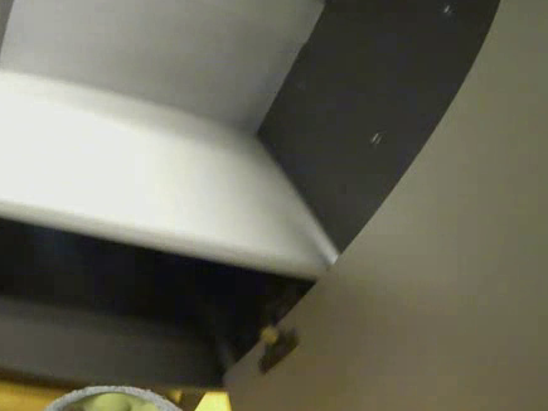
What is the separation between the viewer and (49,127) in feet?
1.008

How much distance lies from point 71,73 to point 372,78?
0.343 m

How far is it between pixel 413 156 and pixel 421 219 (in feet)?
0.198

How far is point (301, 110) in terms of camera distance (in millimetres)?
481

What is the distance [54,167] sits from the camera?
0.264 m

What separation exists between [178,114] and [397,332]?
0.383 metres

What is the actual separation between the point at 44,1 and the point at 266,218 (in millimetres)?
368

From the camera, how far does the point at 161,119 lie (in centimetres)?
45.0

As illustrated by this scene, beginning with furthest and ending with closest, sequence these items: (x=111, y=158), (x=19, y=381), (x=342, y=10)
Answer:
(x=342, y=10), (x=19, y=381), (x=111, y=158)

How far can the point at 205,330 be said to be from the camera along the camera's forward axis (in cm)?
45.8

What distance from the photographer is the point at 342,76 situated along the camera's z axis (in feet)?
1.389

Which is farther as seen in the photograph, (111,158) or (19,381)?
(19,381)

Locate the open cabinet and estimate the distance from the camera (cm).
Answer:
(115, 168), 30.3 cm

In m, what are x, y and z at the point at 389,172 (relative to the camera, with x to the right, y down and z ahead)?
(0.100, -0.033, 0.334)

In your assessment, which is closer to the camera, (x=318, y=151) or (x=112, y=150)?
(x=112, y=150)

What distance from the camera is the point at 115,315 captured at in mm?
402

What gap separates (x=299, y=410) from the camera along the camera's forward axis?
0.308 m

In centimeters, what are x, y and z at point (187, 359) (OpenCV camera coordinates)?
(-8.6, 19.1, 40.4)
